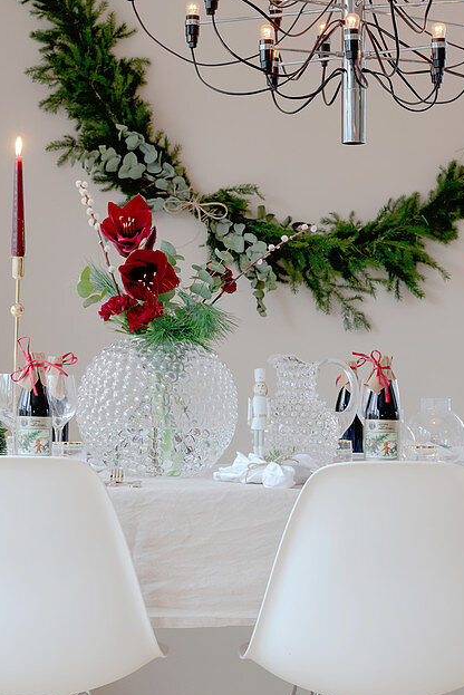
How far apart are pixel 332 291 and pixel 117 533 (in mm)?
1733

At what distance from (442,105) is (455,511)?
1.96 metres

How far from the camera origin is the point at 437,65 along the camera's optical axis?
2.17 m

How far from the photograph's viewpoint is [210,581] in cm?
174

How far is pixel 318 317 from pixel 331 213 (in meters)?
0.31

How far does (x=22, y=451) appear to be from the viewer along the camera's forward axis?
1.96 metres

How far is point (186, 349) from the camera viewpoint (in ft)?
6.56

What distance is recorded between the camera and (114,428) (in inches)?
76.8

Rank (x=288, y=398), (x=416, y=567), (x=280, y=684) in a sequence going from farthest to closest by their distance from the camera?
(x=280, y=684), (x=288, y=398), (x=416, y=567)

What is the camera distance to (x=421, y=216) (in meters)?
3.26

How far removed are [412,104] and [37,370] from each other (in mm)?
1768

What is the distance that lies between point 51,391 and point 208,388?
0.99ft

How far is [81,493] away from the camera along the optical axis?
1646mm

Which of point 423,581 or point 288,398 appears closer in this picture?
point 423,581

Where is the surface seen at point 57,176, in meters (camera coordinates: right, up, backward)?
(-0.51, 0.50, -3.27)

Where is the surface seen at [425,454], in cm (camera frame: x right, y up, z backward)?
(37, -20, -208)

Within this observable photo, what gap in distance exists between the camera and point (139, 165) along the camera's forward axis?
322 cm

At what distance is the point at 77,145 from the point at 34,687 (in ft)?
6.37

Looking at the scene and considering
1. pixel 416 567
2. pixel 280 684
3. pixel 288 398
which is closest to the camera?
pixel 416 567

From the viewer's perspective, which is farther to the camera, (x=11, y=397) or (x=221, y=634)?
(x=221, y=634)

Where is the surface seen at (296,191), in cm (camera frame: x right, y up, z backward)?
(19, 46, -329)

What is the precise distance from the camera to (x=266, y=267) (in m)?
3.24
